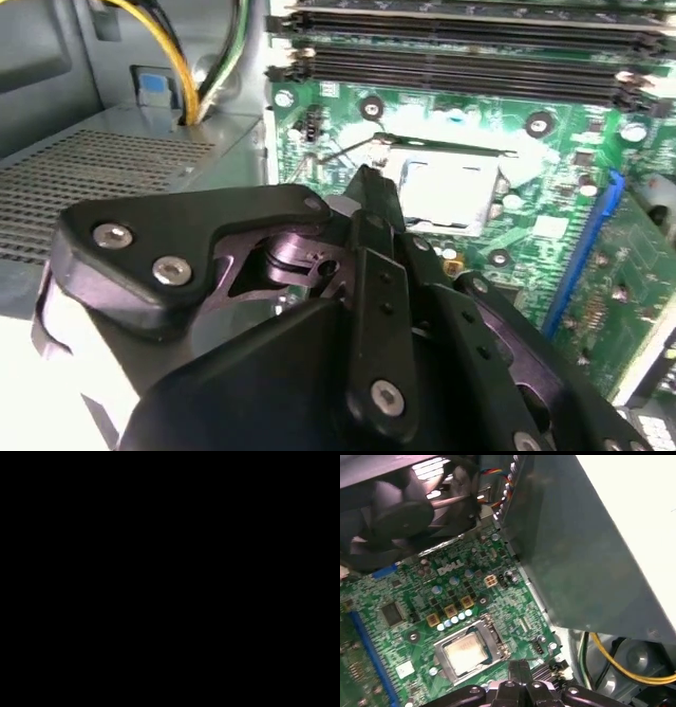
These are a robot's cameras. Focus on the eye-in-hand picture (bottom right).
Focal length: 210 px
1. Distance from camera to the cpu at column 464, row 652: does it exceed 9.4 cm? Answer yes or no.
Yes.
2. Which of these two is further from the camera: the surface at column 550, row 625, the black fan at column 404, row 510?
The surface at column 550, row 625.
3. Q: distance between the green motherboard at column 415, row 601 and the cpu at column 464, row 652 (centimetres)?
About 6.9 cm.
4. At what distance from the camera does the grey power-supply box at column 587, row 543 appear (centimetres)?
About 12.1 cm.
5. Which one is farther, camera-wise: the green motherboard at column 415, row 601 or the surface at column 471, row 462?
The green motherboard at column 415, row 601.
6. From this vantage point, how far off is the surface at column 516, row 644 (centimetres)?
About 22.0 cm.
